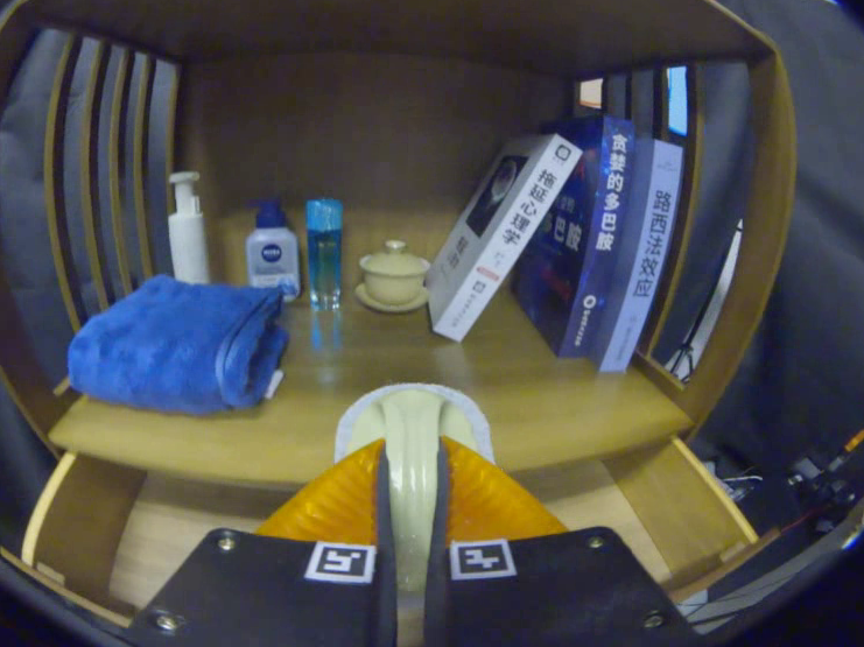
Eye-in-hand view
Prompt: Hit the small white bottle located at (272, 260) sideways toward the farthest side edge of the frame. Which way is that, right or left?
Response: right

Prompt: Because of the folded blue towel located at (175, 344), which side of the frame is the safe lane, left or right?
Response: right

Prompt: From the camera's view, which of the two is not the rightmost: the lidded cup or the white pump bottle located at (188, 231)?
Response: the white pump bottle

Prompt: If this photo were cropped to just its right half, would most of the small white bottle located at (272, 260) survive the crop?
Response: no

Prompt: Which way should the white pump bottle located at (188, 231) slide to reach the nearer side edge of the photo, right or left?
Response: left

